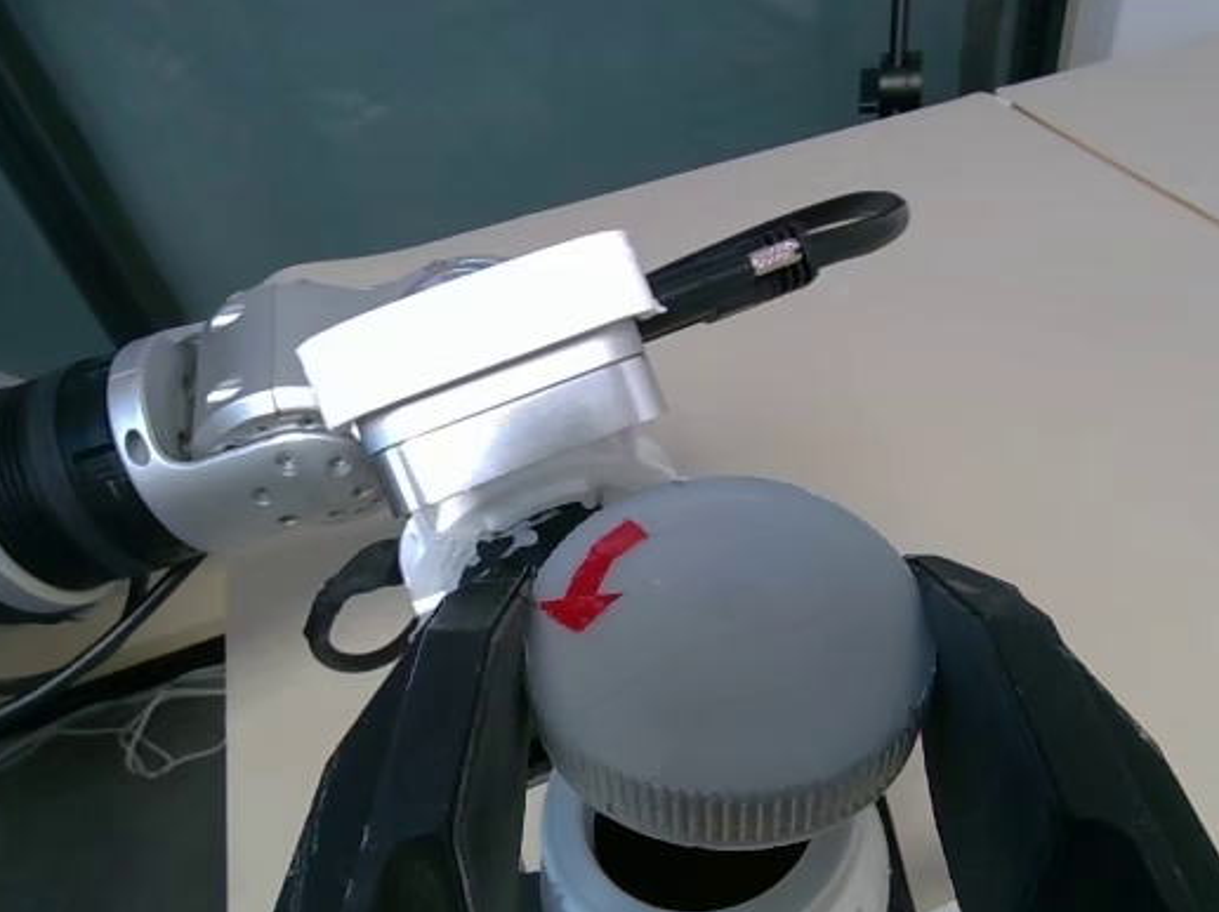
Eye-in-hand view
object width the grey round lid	4.9 cm
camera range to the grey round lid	11.3 cm
